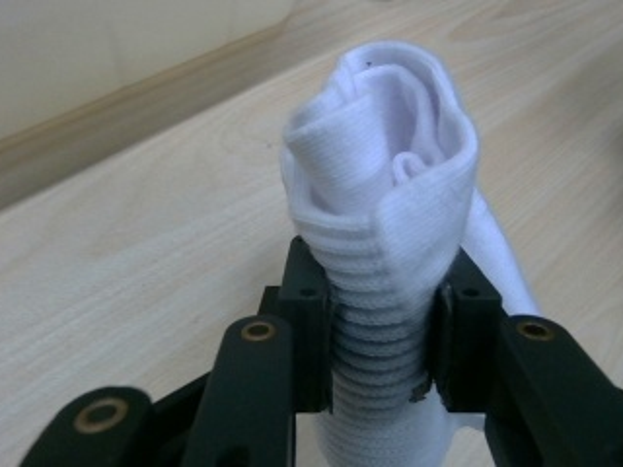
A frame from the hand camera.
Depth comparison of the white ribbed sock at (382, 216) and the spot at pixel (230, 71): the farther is the spot at pixel (230, 71).
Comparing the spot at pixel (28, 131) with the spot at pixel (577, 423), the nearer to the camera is the spot at pixel (577, 423).
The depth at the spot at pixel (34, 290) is 170 millimetres.
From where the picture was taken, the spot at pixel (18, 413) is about 156 millimetres away.
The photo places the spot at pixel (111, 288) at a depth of 176 millimetres.
